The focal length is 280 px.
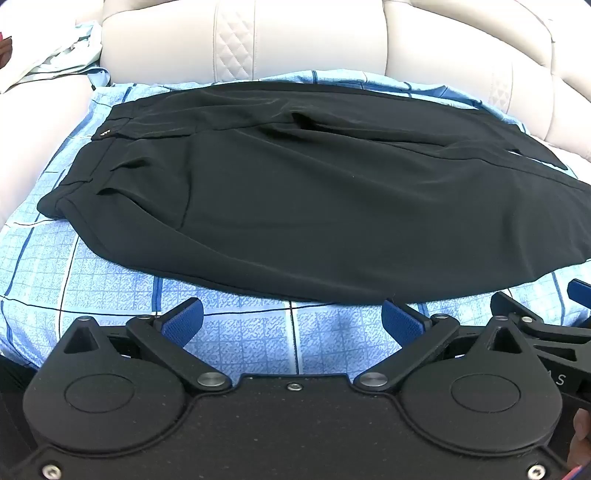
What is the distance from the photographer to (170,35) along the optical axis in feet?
1.379

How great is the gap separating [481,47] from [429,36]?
0.160m

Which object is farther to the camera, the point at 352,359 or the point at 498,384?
the point at 352,359

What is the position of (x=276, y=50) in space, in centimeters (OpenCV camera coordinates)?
(-3.6, -36.0, 45.7)

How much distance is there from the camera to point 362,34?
18.04 inches

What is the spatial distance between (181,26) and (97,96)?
0.223 m

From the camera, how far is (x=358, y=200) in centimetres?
25.0

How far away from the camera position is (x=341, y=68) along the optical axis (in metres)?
0.488

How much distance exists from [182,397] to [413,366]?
0.196ft

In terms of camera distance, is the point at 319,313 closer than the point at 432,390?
No

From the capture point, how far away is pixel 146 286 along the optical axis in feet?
0.670

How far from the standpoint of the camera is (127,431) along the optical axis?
0.036 m

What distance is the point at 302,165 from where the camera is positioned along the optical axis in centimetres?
26.3

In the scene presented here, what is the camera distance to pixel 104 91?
40.4 cm

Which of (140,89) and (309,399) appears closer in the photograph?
(309,399)

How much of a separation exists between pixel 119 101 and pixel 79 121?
0.313 feet

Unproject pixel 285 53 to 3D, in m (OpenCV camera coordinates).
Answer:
(-0.019, -0.355, 0.462)

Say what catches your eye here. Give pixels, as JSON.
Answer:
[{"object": "bed", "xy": [110, 281]}]
